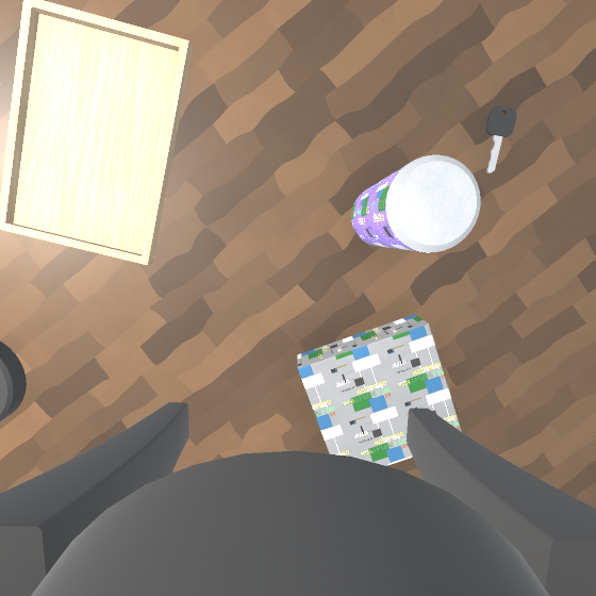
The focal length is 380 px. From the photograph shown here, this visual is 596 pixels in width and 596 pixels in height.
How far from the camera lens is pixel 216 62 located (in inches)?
12.39

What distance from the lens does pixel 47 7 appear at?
29.5 centimetres

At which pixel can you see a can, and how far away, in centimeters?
(419, 207), 20.5 centimeters

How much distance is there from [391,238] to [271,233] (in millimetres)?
138

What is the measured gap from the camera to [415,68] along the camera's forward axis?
12.50 inches

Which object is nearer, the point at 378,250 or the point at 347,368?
the point at 347,368

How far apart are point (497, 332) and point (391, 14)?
0.964 feet

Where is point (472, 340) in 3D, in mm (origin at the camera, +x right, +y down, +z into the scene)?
(166, 40, 358)

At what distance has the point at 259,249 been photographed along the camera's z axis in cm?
34.1

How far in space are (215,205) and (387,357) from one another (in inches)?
7.88

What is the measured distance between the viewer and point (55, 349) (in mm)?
354

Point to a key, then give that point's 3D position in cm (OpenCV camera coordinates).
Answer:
(499,130), at (17.4, -14.5, 32.4)

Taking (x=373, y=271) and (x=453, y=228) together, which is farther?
(x=373, y=271)

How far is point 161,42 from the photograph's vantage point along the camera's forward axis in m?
0.300

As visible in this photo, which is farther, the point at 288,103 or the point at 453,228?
the point at 288,103

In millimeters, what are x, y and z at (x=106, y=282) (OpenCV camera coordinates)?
(-175, -14, 344)

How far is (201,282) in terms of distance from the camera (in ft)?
1.132

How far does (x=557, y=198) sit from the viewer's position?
33.7cm

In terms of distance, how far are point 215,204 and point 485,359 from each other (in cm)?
29.2

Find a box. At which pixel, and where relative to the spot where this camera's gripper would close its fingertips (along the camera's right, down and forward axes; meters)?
(376, 388), offset (0.067, 0.033, 0.188)

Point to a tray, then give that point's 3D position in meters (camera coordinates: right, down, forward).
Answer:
(92,131), at (-0.175, -0.142, 0.319)
